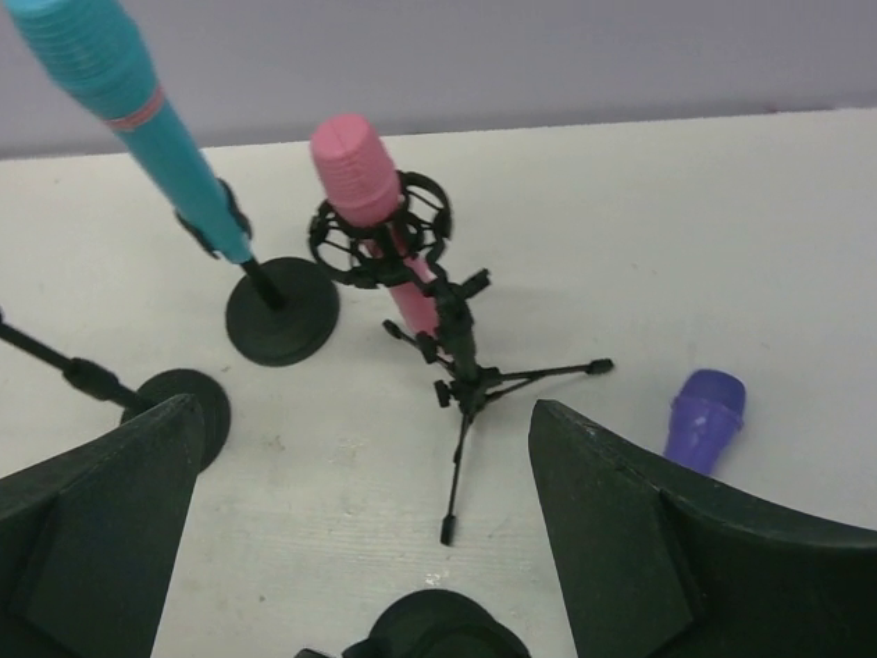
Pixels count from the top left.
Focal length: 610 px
Operator: Suppose a cable pulls the microphone at pixel x=79, y=34 and the tripod leg at pixel x=469, y=418 toward the lens at the same speed. Does the microphone at pixel x=79, y=34 arrive first?
Robot: Yes.
Operator: If the tripod leg at pixel x=469, y=418 and the microphone at pixel x=79, y=34 exchange spots in this image, where does the tripod leg at pixel x=469, y=418 sit relative to the microphone at pixel x=79, y=34, left or right?
Robot: Left.
Operator: Taking the gripper as zero, is the microphone at pixel x=79, y=34's sideways error toward the camera's right or left?
Robot: Left.
